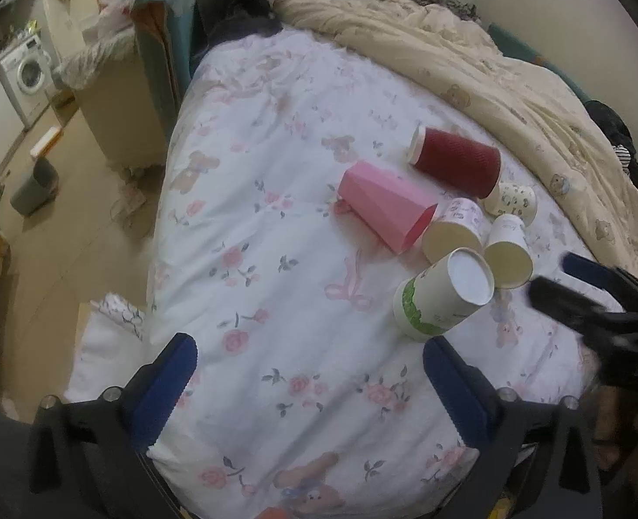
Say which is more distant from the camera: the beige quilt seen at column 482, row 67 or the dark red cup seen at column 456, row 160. The beige quilt is farther.
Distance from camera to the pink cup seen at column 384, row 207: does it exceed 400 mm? No
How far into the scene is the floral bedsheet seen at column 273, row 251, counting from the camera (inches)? Depth: 10.0 in.
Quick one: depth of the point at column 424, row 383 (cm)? It's about 21.9 cm away.
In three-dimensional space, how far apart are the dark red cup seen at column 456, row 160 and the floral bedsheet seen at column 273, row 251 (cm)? Roughly 26.8 cm.
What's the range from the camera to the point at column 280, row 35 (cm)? I'd say 54.7 cm.
